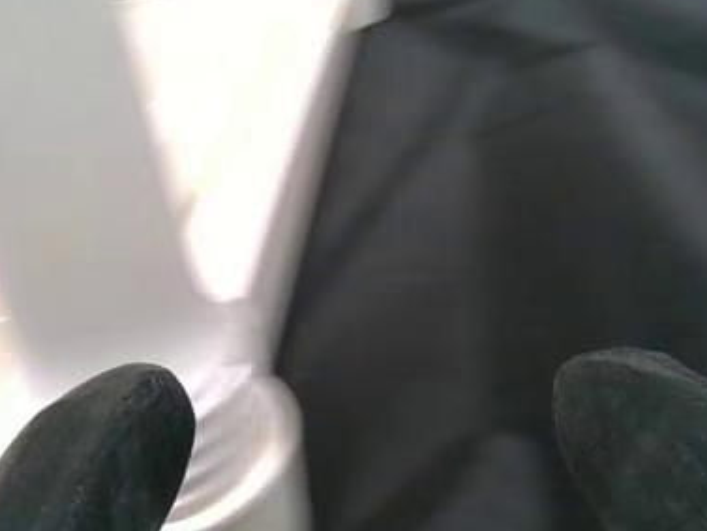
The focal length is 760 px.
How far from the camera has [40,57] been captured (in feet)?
0.351

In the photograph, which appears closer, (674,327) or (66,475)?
(66,475)

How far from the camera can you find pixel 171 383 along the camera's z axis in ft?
0.305

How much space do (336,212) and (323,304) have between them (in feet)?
0.199

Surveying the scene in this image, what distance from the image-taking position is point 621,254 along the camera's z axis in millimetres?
251

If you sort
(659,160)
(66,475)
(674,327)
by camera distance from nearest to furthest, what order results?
(66,475) → (674,327) → (659,160)

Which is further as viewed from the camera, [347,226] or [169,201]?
[347,226]

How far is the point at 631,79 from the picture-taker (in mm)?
372

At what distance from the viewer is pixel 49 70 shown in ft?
0.354

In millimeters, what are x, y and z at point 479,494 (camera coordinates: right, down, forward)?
(28, 52, 170)

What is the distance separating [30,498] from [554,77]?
0.358 metres

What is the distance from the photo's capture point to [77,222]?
0.384 ft

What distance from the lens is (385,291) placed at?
25.0 cm

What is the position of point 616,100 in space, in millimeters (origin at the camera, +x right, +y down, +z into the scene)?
(118, -74, 356)

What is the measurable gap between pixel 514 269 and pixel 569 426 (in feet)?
0.515

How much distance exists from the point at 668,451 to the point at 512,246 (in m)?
0.191

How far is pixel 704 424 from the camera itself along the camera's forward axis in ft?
0.245

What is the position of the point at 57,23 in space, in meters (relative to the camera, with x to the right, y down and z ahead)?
(-0.042, -0.034, 0.106)

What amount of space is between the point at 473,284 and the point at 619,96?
0.524 ft

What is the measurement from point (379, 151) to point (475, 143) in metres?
0.042

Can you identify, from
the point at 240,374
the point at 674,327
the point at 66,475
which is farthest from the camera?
the point at 674,327

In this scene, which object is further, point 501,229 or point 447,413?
point 501,229

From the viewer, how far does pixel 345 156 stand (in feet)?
1.111
